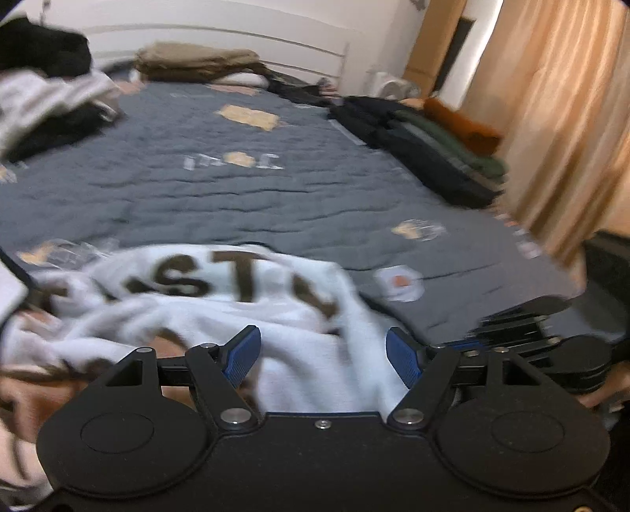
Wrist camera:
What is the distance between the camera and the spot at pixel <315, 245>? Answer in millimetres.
Roughly 405 mm

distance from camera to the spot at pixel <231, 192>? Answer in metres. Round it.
Roughly 0.45 m

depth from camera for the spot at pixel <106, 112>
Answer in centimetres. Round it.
Roughly 49 cm

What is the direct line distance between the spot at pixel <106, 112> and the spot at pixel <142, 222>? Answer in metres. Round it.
Roughly 0.44 m

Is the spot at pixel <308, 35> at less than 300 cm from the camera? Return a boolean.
True

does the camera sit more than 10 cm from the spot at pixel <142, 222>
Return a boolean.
True

